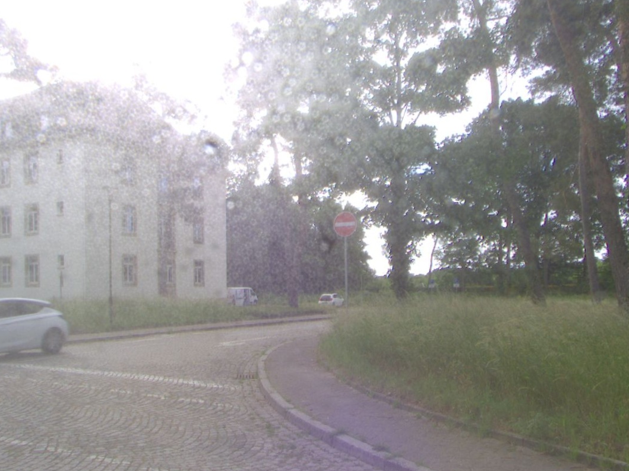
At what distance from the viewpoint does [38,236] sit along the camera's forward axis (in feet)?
132

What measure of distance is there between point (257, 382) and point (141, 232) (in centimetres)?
3460

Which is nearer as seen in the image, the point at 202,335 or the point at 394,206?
the point at 394,206

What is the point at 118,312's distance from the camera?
23083 mm

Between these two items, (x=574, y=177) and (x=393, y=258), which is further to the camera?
(x=574, y=177)

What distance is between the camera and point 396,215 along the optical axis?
63.3ft

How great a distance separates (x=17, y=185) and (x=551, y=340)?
42644mm

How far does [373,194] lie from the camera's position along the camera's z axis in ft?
61.2

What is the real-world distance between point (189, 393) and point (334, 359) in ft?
10.4

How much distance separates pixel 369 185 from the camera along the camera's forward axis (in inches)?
732

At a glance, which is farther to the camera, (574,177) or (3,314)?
(574,177)

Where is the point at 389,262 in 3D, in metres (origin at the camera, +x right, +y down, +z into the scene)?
(2.44, 0.87, 19.46)

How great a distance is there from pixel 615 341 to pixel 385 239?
542 inches

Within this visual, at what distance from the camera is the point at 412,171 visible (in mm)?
21511

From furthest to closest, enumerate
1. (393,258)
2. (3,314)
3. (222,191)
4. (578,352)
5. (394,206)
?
1. (222,191)
2. (393,258)
3. (394,206)
4. (3,314)
5. (578,352)

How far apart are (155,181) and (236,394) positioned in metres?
37.8

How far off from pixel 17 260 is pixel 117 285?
7.79 m

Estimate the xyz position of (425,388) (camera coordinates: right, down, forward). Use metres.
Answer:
(1.42, 1.89, 7.43)

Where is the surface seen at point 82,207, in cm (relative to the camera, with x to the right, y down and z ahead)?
(-1550, -182, 3843)

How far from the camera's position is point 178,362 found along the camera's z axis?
512 inches

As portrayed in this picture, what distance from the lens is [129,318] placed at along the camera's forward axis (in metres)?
23.6

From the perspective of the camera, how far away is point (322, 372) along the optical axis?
35.5ft

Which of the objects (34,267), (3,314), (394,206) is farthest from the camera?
(34,267)
